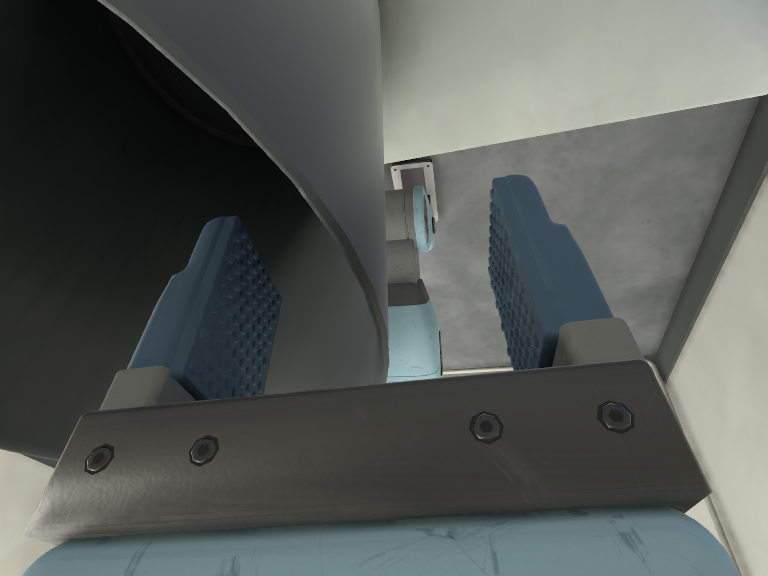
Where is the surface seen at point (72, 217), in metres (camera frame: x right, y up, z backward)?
(-0.208, 0.047, -0.283)

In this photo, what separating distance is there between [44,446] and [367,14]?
28.2 cm

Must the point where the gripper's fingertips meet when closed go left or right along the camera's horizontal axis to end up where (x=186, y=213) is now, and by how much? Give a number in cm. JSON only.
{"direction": "left", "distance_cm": 15.3}

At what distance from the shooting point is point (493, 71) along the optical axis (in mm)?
338

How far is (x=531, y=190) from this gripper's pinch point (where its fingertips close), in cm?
4.9

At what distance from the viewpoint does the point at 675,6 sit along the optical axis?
0.975 feet

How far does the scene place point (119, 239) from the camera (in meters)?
0.299

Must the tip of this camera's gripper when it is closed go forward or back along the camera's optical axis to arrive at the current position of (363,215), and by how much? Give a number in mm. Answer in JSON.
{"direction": "back", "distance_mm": 21}

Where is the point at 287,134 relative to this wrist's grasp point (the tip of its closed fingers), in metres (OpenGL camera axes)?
(-0.015, 0.017, 0.050)

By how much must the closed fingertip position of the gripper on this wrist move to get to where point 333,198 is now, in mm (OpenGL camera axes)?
(-7, 6, 40)

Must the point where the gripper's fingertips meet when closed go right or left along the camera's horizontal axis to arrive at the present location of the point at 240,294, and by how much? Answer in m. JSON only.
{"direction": "left", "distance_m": 0.036}

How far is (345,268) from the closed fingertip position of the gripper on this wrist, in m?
0.113

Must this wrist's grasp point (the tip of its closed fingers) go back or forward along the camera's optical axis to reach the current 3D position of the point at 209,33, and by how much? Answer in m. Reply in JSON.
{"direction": "back", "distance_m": 0.057}

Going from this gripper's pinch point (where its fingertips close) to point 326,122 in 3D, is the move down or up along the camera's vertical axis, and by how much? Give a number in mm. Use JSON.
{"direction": "up", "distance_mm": 27}

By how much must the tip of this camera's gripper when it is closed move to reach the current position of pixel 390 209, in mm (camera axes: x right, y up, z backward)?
(15, 133, -655)

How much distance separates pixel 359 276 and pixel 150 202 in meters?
0.291

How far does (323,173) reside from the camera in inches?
3.54

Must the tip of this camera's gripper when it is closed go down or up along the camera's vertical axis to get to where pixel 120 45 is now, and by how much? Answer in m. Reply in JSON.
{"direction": "up", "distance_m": 0.179}

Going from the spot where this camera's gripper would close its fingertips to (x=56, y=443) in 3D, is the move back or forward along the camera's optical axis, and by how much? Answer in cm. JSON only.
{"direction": "forward", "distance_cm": 9.8}
